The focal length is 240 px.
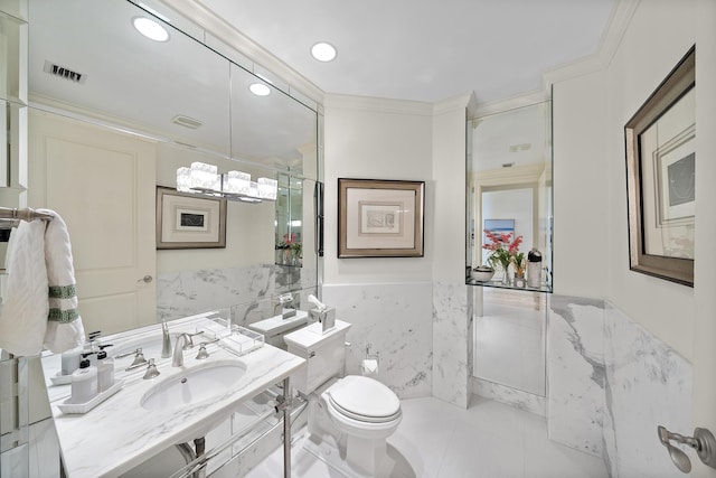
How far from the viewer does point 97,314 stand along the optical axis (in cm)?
97

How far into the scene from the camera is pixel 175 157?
1172 millimetres

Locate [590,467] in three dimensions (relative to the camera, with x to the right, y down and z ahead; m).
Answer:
(1.36, 1.34, 1.42)

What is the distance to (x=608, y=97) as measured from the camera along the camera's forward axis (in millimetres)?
1431

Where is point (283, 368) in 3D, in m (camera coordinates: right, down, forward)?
(-0.33, 0.58, 1.09)

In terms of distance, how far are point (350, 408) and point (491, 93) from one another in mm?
2351

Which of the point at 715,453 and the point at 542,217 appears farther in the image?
the point at 542,217

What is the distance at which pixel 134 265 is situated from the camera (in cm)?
105

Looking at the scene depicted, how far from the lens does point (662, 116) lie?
815mm

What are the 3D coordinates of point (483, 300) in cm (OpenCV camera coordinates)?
(106, 52, 203)

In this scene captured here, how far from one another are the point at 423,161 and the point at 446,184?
0.27 metres

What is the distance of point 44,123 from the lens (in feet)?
2.81

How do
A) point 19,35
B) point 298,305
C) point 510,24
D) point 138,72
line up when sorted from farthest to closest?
point 298,305 → point 510,24 → point 138,72 → point 19,35

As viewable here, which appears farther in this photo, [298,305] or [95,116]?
[298,305]

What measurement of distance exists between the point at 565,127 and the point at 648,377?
1.45 m

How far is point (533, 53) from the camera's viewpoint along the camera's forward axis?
4.75ft

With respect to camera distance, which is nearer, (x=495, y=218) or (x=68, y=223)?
(x=68, y=223)

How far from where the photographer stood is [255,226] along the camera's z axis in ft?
4.86

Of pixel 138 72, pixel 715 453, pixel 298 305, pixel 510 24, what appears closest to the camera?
pixel 715 453

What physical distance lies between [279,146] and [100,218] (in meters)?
0.99

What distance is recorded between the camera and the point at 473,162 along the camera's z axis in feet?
6.72

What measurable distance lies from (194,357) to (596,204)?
2390mm

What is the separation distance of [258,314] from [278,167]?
955mm
